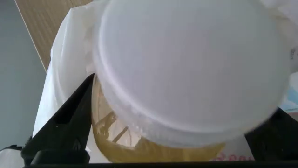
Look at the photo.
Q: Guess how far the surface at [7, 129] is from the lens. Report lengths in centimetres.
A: I'd say 60 centimetres.
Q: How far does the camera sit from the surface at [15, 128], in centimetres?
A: It's about 60 centimetres away.
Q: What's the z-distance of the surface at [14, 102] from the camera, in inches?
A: The surface at [14, 102] sits about 25 inches away.
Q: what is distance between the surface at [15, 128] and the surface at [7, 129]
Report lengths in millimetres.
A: roughly 27 millimetres
